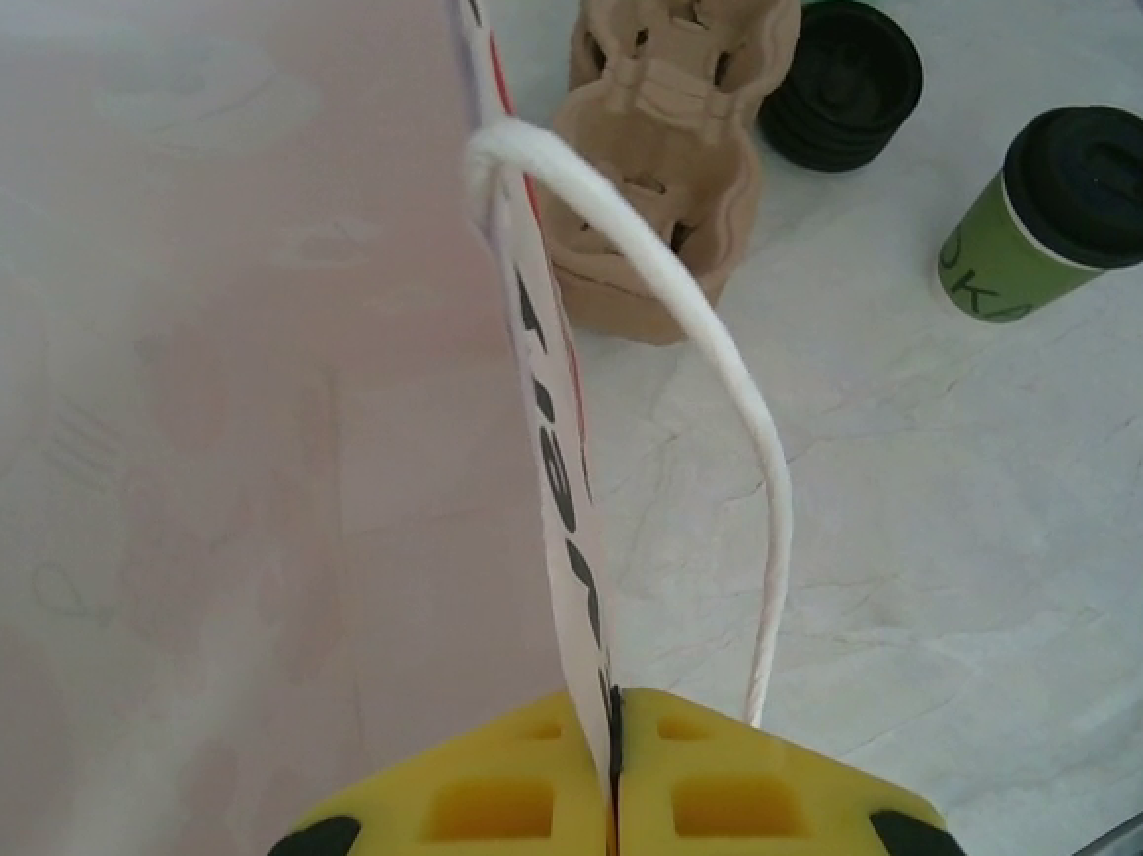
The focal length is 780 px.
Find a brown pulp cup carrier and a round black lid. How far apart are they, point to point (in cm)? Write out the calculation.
Brown pulp cup carrier: at (684, 46), depth ≈ 42.5 cm
Round black lid: at (1082, 190), depth ≈ 36.6 cm
Difference in the image plane ≈ 20.9 cm
Depth difference = 42.5 - 36.6 = 5.9 cm
Straight-line distance = √(difference in the image plane² + depth difference²) = √(20.9² + 5.9²) = 21.7 cm
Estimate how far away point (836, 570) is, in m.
0.42
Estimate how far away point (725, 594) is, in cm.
41.1
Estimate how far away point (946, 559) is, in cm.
43.0
